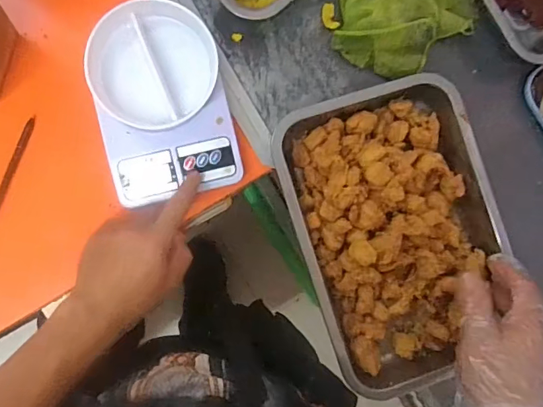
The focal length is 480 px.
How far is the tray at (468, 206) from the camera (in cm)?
51.6
